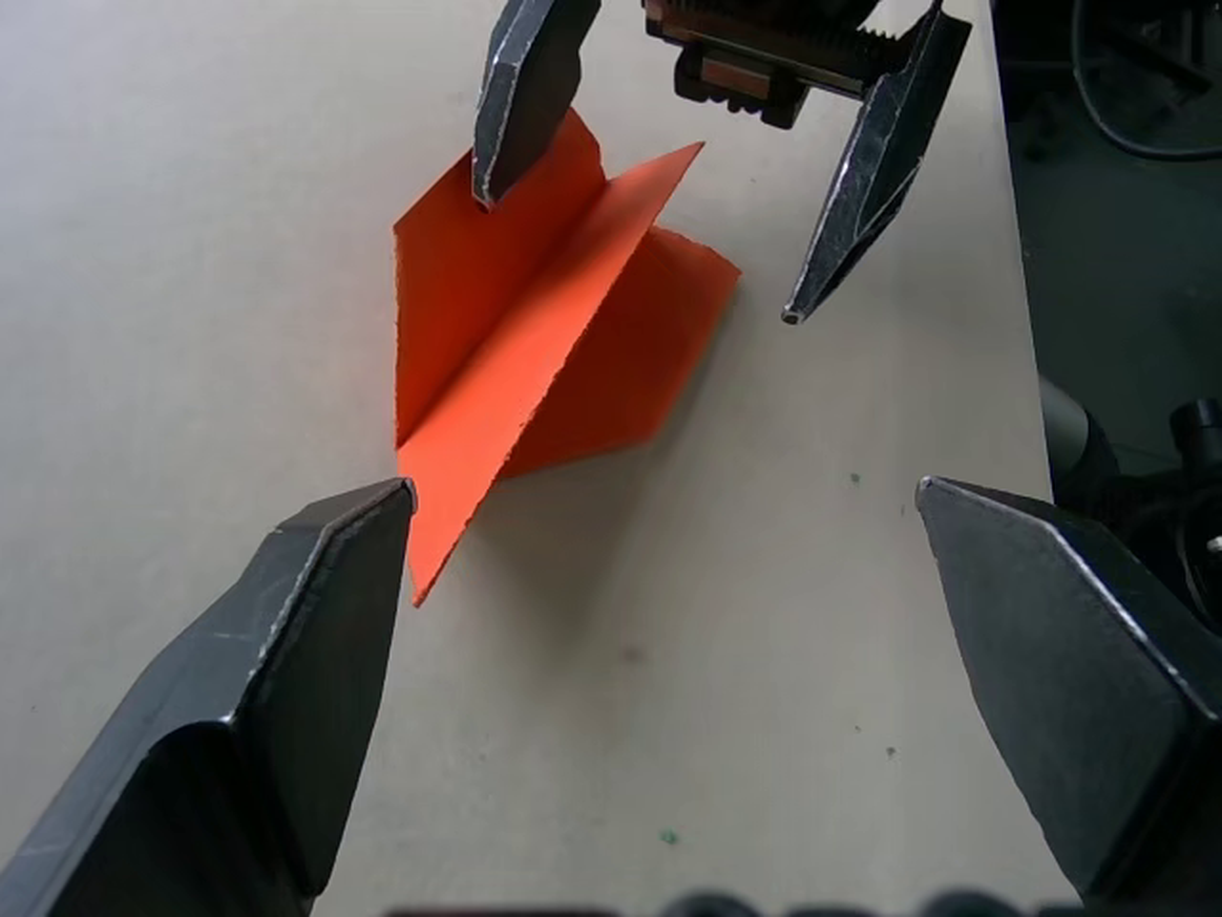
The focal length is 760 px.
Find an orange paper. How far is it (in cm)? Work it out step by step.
Position in the image: (558, 316)
Edges: (425, 193), (610, 448)
Span in pixels = sqrt((610 - 425)**2 + (448 - 193)**2) = 315 px
True span ~ 7.4 cm
Depth = focal length * true span / span in pixels = 760 * 7.4 / 315 = 17.9 cm
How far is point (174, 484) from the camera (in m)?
0.161
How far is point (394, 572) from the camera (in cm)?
9.1
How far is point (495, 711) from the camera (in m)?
0.153
